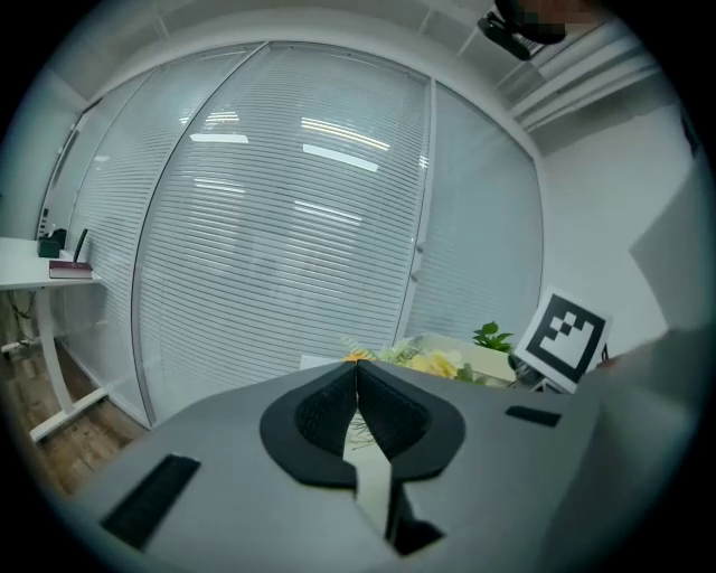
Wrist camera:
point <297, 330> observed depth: 52.0 cm.
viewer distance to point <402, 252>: 59.1 cm.
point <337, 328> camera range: 54.8 cm.
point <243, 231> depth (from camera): 47.1 cm.
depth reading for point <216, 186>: 43.7 cm.
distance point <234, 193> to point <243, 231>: 14.6 cm.
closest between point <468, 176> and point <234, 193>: Point <234, 193>.
